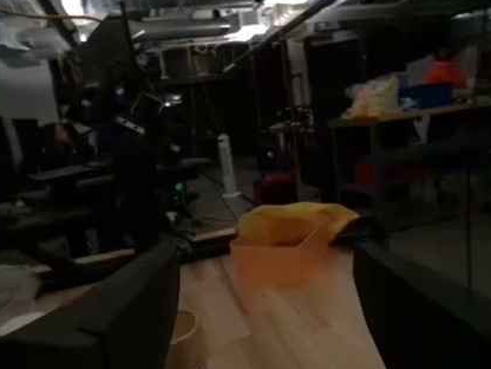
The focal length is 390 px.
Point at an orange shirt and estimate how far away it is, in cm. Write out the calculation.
Position in the image: (444, 73)
Opposite edges: (430, 71), (466, 77)
Size in the image = √((466 - 430)² + (77 - 71)²) = 36 px
Actual size ≈ 31.8 cm
Depth = focal length × actual size / size in the image = 390 × 31.8 / 36 = 344.5 cm
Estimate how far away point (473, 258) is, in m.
2.571
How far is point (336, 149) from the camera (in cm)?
353.7
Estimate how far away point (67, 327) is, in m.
0.060
